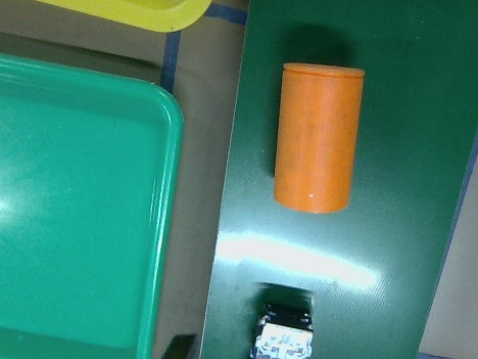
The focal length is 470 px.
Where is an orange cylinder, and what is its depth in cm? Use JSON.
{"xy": [320, 94], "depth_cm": 24.7}
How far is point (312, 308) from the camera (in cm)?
32.0
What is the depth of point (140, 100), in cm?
33.5
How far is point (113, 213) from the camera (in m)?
0.372
